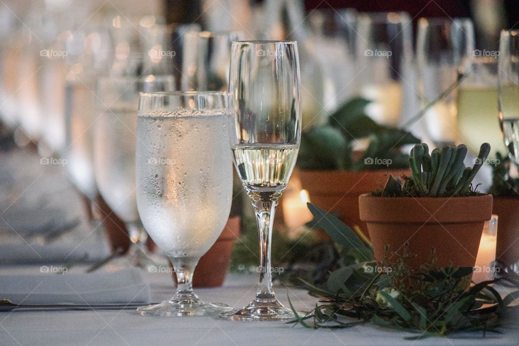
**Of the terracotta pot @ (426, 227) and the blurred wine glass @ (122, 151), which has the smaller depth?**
The terracotta pot.

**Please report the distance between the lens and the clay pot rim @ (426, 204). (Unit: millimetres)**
Approx. 888 mm.

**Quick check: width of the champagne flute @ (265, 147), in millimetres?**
Approx. 52 mm.

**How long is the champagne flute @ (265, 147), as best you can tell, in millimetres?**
Approx. 215 mm.

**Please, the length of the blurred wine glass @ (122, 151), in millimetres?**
Approx. 197 mm.

